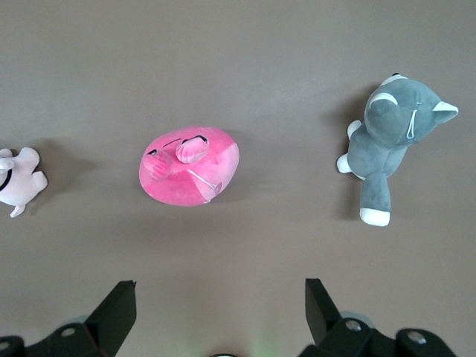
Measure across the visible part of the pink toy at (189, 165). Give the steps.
Actual size: about 14.0 cm
Endpoints: (189, 127), (189, 205)
Size in the image = 205 - 127 = 78 px
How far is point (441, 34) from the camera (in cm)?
56.8
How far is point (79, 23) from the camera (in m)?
0.57
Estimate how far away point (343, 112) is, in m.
0.60
